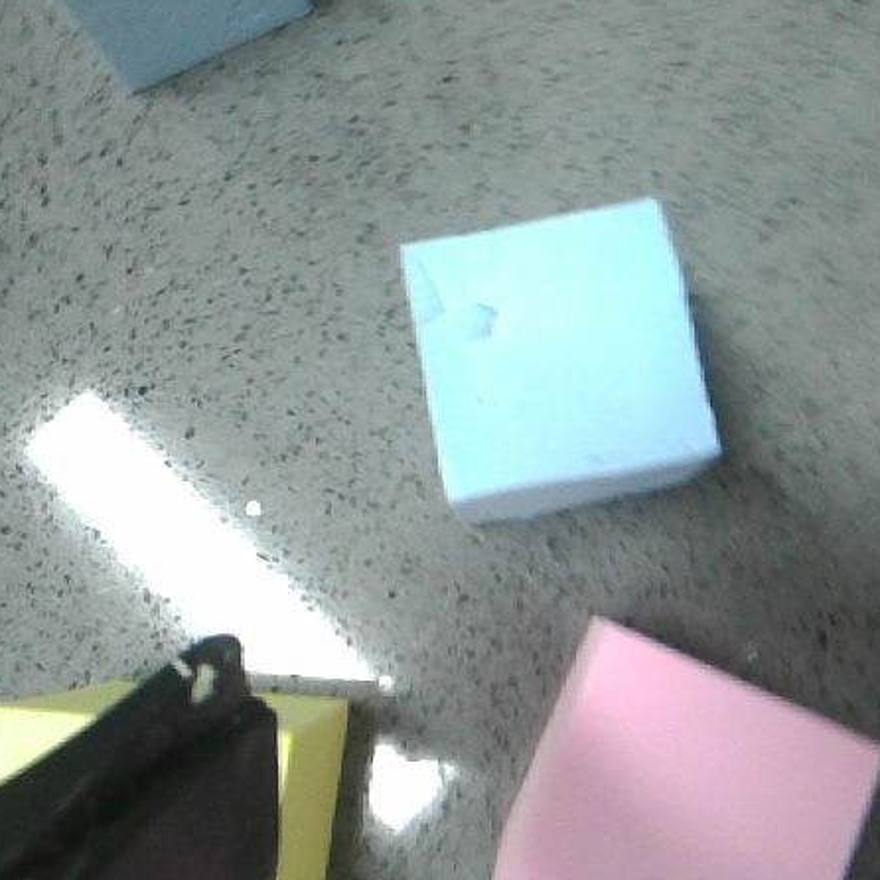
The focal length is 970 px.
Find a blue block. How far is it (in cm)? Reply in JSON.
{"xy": [553, 324], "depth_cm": 21.6}
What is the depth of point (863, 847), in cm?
25.5
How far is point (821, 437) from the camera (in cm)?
27.5
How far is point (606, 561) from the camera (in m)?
0.265
